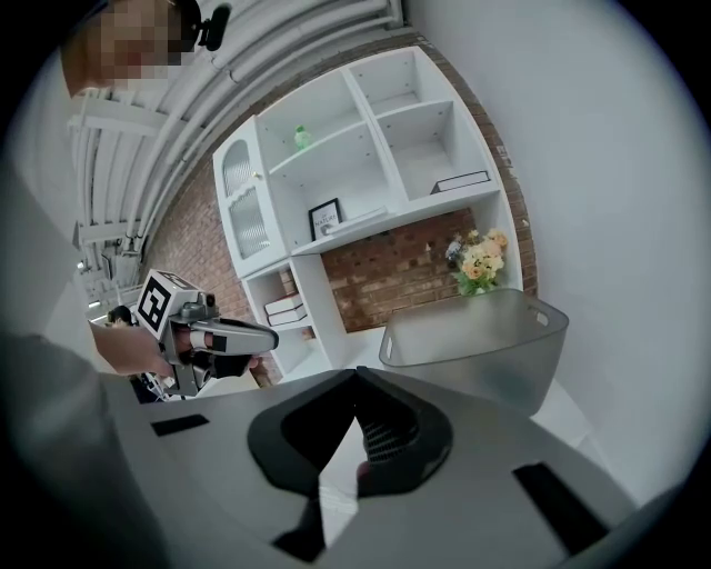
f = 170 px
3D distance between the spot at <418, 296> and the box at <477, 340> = 0.372 m.
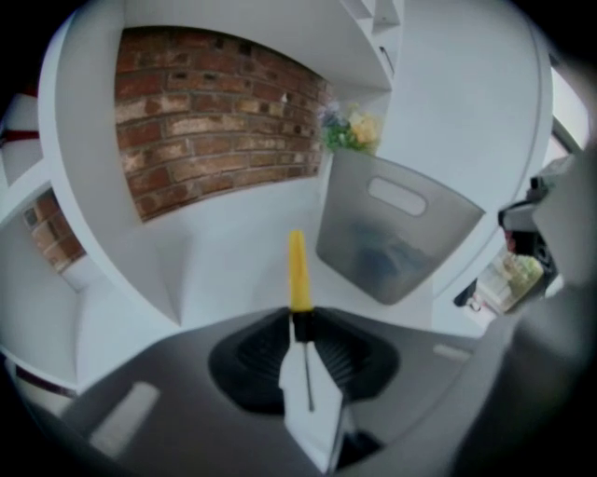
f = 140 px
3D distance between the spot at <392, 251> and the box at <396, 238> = 0.022 m.
